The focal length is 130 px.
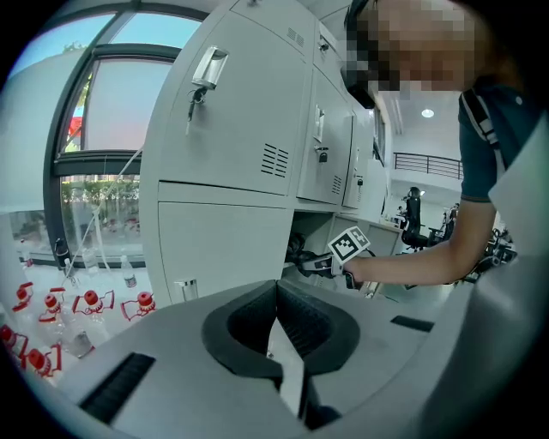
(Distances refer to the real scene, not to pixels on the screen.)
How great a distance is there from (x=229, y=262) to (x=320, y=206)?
0.32m

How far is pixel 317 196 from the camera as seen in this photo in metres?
0.38

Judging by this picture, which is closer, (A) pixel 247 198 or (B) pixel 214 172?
(B) pixel 214 172

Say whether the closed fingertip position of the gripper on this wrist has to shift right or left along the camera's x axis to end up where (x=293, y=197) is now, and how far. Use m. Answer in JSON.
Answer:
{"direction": "right", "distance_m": 0.040}

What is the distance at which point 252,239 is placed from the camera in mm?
276

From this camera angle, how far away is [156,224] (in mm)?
157

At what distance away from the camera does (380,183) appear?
0.80 metres

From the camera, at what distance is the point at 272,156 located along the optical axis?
0.26 m

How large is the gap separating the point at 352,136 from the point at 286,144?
0.41 m

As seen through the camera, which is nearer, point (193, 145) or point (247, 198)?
point (193, 145)

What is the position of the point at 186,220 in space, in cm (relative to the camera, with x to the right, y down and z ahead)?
(-14.3, 0.5, 18.6)

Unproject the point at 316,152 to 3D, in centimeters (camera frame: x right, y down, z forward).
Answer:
(11.9, -18.6, 33.3)

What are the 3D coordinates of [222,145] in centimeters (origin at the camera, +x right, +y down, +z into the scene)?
(-8.7, -12.1, 19.1)

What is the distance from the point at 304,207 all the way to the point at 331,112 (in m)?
0.34

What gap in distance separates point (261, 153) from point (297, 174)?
0.372ft

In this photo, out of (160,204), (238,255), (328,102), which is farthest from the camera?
(328,102)

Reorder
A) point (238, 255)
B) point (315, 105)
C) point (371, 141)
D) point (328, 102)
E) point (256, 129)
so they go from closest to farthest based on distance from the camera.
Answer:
1. point (256, 129)
2. point (238, 255)
3. point (315, 105)
4. point (328, 102)
5. point (371, 141)

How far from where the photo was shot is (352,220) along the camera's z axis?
0.46 m

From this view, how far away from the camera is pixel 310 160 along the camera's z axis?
1.059ft

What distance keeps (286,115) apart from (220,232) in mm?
292

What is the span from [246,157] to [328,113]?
337mm

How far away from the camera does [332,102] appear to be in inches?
13.22

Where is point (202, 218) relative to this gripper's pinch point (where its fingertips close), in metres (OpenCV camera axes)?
(-0.130, -0.053, 0.091)

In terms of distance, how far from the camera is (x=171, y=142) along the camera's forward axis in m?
0.14

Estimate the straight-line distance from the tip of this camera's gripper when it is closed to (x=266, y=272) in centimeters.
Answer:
24.0

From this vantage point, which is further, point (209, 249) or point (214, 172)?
point (209, 249)

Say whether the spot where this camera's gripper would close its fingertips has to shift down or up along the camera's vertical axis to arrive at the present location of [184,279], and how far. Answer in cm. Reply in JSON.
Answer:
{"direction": "down", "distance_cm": 6.4}
